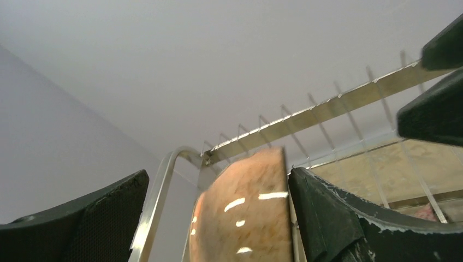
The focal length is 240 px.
the speckled bowl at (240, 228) lateral offset from jaws:
Right: 1.1 centimetres.
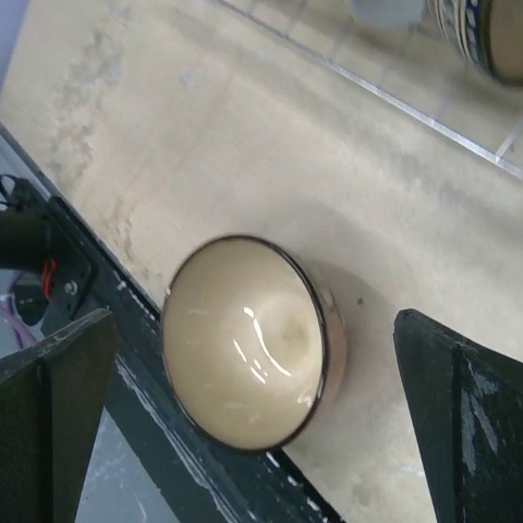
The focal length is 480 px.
the dish rack at (477, 111) lateral offset from jaws:
Right: 12.4 centimetres.
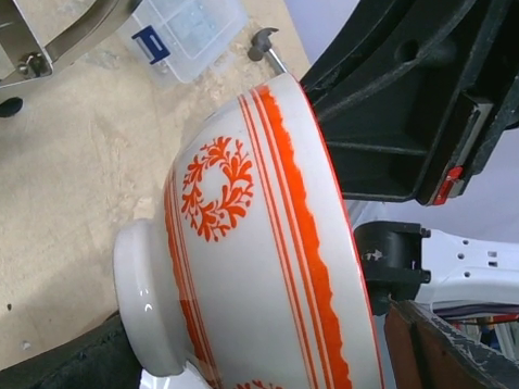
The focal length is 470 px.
the bowl at (244, 304) lateral offset from jaws:
Left: 0.5 centimetres.
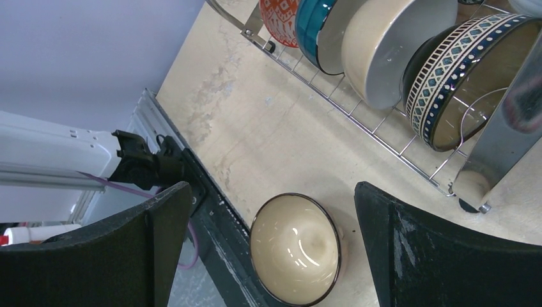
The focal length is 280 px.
the dish rack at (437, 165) lateral offset from jaws:
Right: 18.1 centimetres.
